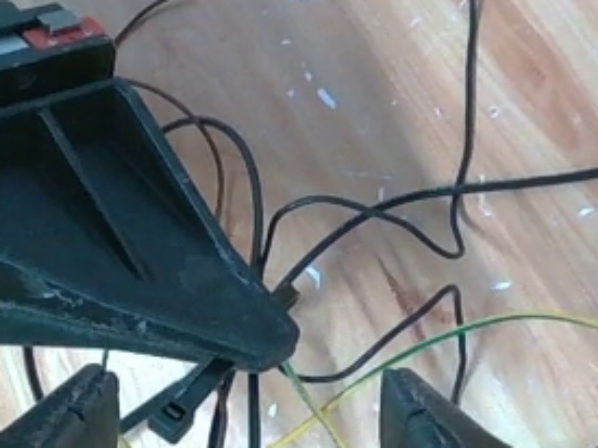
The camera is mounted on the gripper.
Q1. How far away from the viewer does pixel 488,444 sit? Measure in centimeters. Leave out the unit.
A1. 10.5

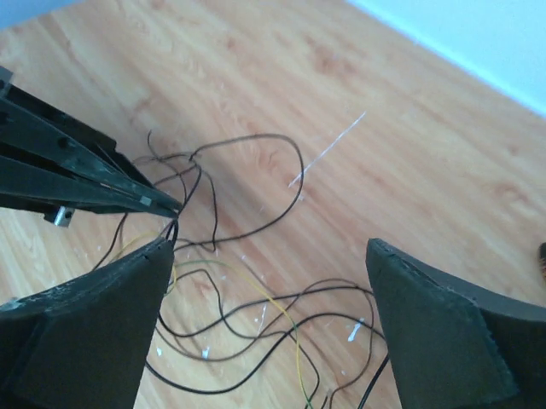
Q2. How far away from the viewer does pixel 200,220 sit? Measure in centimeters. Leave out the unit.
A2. 37.7

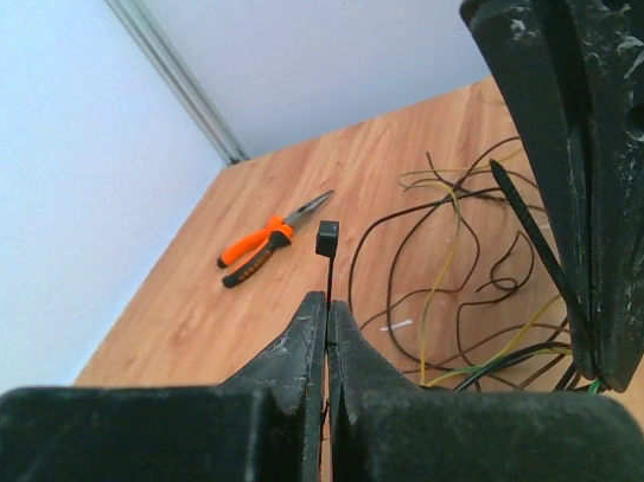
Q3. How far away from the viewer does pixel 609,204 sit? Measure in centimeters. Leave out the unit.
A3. 13.0

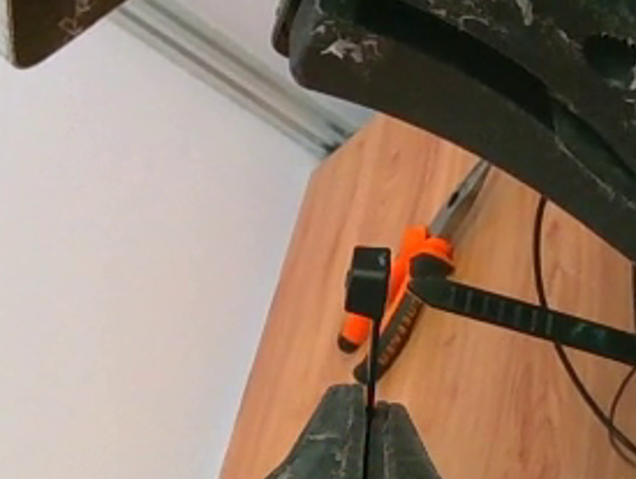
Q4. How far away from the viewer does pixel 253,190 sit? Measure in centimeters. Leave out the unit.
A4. 83.9

